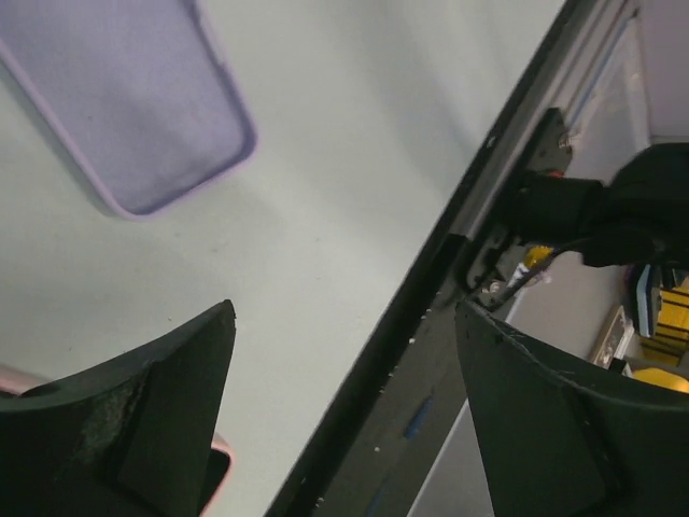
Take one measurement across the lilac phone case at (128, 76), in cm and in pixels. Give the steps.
Real size: about 7.7 cm
Edge pixels: (47, 123), (205, 32)
Size in the image = sqrt((205 - 47)^2 + (123 - 32)^2) = 182 px
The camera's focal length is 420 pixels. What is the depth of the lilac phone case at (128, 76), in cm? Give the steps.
Distance = focal length * real size / size in the image = 420 * 7.7 / 182 = 17.8 cm
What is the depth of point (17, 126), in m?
0.153
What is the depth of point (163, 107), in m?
0.183
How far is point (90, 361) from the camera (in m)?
0.185
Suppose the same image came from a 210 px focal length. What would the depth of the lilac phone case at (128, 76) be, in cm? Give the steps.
Distance = focal length * real size / size in the image = 210 * 7.7 / 182 = 8.9 cm
